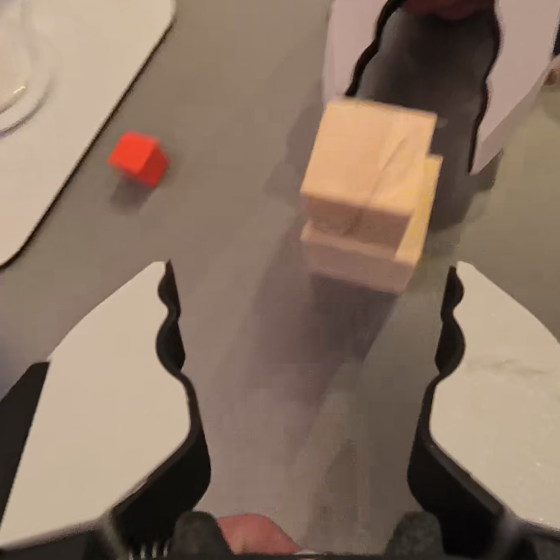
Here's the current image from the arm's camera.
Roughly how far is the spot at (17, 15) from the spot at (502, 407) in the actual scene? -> Around 36.7cm, point to point.
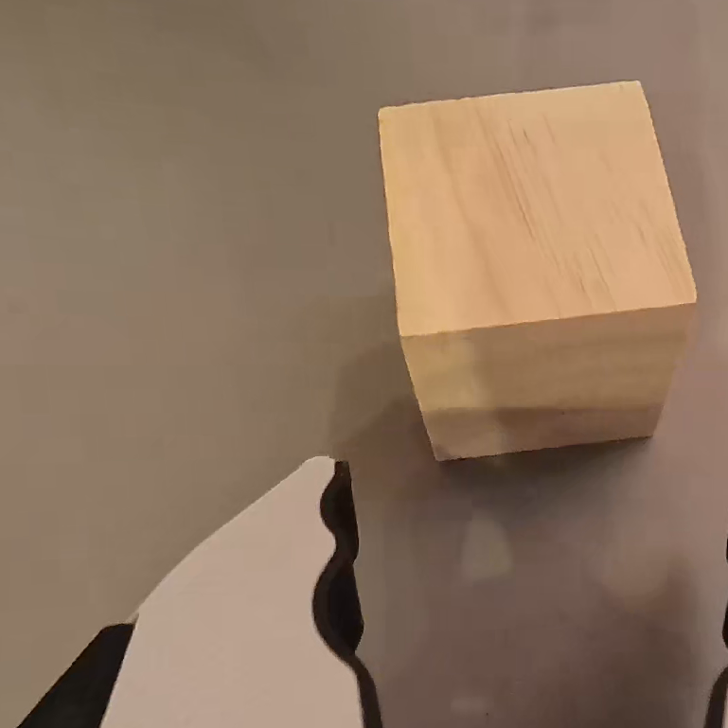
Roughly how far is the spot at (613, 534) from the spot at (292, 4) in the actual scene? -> Around 18.5cm, point to point.
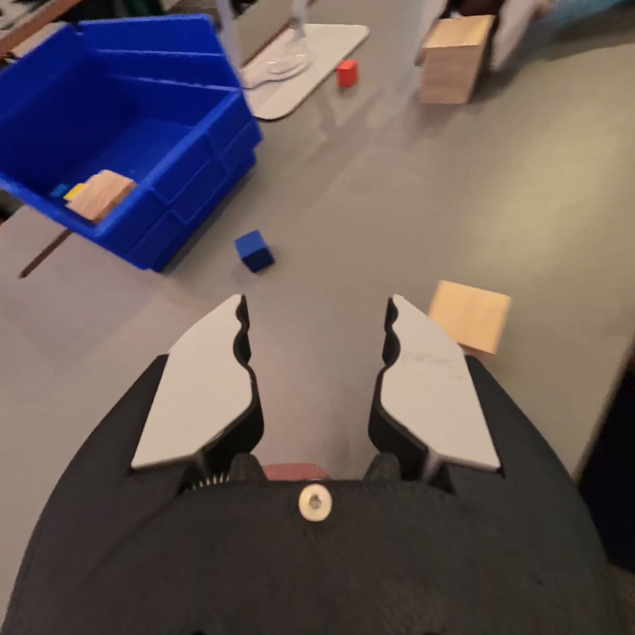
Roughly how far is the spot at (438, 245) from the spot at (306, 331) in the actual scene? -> Around 13.6cm, point to point.
